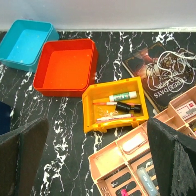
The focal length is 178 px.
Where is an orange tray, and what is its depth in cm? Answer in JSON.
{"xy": [63, 67], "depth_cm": 62.9}
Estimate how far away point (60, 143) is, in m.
0.534
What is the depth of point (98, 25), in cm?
66.2
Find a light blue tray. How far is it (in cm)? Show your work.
Position in the image: (24, 43)
Edge pixels: (9, 67), (42, 21)
Size in pixels = √((42 − 9)² + (67 − 21)²) = 57 px
Actual size ≈ 21.2 cm
Depth = focal length × actual size ÷ size in pixels = 178 × 21.2 ÷ 57 = 66.2 cm
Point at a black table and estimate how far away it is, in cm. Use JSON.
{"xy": [112, 49], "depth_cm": 61.9}
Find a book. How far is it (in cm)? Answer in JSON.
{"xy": [140, 62], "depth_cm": 56.2}
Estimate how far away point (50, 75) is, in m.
0.629
